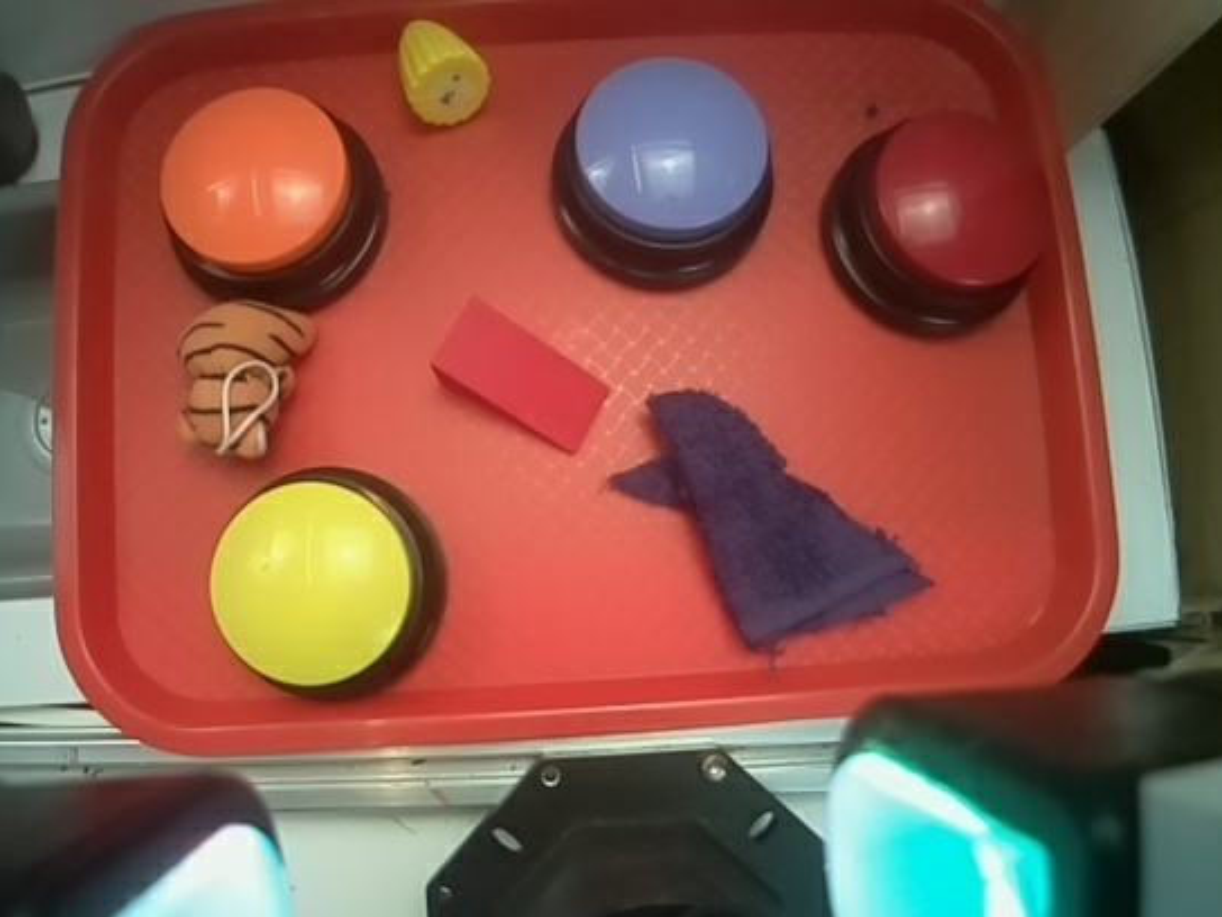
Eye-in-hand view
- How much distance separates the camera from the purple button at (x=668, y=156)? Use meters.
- 0.271 m.
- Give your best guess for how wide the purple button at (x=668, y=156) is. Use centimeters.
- 7.6 cm.
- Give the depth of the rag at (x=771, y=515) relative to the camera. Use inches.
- 11.4 in.
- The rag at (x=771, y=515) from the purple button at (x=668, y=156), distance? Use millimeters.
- 141 mm.
